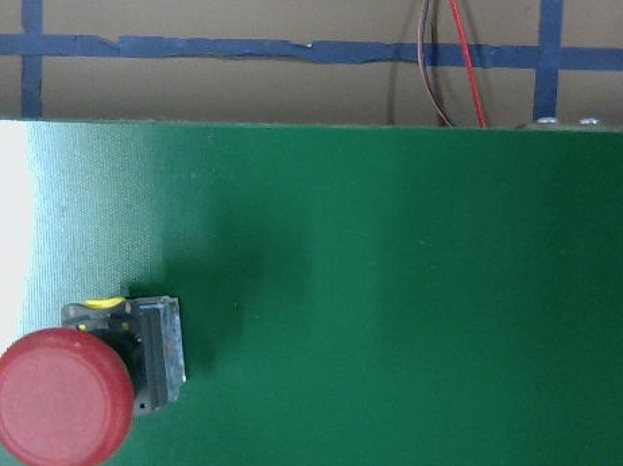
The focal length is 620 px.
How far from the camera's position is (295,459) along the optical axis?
0.223 metres

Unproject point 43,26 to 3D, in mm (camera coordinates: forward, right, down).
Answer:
(287, -123, -95)

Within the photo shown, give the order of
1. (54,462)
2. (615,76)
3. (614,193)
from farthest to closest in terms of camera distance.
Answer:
(615,76) → (614,193) → (54,462)

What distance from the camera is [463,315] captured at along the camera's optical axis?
0.219 m

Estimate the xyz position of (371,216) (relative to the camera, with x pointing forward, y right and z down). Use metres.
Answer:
(0.217, 0.021, -0.006)

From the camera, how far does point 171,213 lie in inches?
8.70

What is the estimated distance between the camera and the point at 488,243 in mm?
216

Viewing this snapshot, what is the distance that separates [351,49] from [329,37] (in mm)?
11

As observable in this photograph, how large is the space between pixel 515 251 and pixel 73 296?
0.519 feet

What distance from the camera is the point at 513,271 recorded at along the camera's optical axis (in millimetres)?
217

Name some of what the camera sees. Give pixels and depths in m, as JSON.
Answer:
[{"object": "red button", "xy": [61, 403], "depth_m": 0.161}]

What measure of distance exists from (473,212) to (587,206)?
3.8 centimetres

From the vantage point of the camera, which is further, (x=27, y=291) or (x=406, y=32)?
(x=406, y=32)

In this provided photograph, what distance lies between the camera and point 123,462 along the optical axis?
226 millimetres

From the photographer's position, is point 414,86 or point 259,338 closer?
point 259,338

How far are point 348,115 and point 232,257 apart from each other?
0.099 meters

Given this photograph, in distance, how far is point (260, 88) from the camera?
0.934 feet

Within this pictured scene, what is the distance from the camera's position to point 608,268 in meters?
0.215
